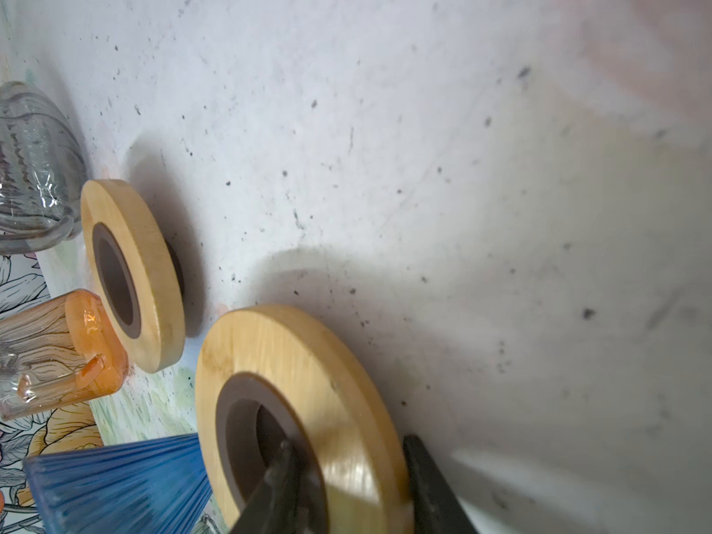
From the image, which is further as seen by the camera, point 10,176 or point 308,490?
point 10,176

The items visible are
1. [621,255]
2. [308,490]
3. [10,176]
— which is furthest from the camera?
[10,176]

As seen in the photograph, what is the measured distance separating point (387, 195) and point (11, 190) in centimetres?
26.7

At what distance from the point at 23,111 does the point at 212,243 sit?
19.3 cm

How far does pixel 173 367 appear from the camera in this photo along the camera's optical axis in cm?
21.6

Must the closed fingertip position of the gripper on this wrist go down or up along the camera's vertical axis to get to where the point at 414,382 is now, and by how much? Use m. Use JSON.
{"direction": "up", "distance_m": 0.023}

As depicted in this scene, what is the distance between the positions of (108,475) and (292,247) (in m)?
0.142

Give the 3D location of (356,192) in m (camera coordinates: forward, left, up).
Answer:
(0.086, 0.000, 0.019)

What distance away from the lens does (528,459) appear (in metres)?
0.072

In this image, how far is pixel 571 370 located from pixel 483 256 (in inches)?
1.13

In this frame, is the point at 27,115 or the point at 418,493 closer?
the point at 418,493

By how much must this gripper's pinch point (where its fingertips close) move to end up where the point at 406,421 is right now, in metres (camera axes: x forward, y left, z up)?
(0.001, -0.018, 0.009)

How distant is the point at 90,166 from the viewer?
0.230 meters

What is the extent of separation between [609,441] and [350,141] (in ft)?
0.290

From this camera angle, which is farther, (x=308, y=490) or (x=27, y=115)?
(x=27, y=115)

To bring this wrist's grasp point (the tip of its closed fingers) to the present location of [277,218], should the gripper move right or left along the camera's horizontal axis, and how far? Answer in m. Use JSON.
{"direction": "left", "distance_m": 0.026}

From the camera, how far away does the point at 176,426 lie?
246 mm

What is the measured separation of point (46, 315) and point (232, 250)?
0.260 m

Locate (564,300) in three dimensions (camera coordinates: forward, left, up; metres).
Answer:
(0.061, -0.042, -0.006)

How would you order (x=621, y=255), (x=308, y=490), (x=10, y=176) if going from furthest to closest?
(x=10, y=176) > (x=308, y=490) > (x=621, y=255)

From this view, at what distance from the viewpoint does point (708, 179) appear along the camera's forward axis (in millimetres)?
47

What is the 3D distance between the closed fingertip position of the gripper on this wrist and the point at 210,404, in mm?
61

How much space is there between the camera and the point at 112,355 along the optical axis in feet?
0.880

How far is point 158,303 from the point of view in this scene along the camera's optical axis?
0.432 ft

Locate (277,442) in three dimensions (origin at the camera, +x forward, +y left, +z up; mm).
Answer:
(102, 27, -58)

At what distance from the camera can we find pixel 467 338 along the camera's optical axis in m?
0.075

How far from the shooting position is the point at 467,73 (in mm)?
64
